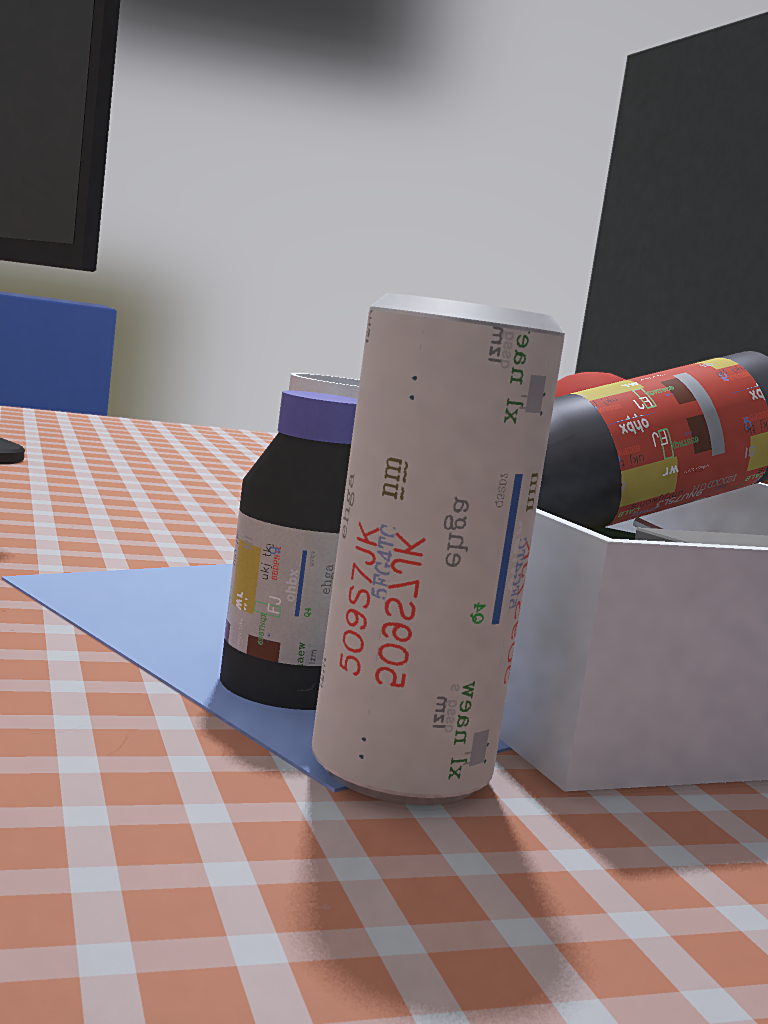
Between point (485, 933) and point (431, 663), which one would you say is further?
point (431, 663)

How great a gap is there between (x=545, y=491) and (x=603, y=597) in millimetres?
123

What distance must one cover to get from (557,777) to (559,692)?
0.082 feet

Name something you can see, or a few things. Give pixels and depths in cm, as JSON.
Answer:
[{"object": "bottle", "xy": [657, 441], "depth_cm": 43.4}]

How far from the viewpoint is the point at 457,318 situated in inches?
10.65

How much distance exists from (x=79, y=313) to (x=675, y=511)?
212.9 cm

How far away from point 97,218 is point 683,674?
1.172ft

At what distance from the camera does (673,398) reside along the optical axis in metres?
0.442

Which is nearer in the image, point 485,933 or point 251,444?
point 485,933

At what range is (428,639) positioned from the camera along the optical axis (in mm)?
284

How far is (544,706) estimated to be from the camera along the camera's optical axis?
13.04 inches

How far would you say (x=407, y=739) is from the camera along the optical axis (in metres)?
0.289

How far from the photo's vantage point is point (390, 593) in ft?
0.933

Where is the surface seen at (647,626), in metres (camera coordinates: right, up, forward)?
(0.077, -0.033, 0.318)

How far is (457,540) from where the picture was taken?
0.280 meters

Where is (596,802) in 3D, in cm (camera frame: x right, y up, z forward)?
(6.2, -8.4, 31.7)

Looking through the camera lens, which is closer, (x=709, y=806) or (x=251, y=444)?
(x=709, y=806)

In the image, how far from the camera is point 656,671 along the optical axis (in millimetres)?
323
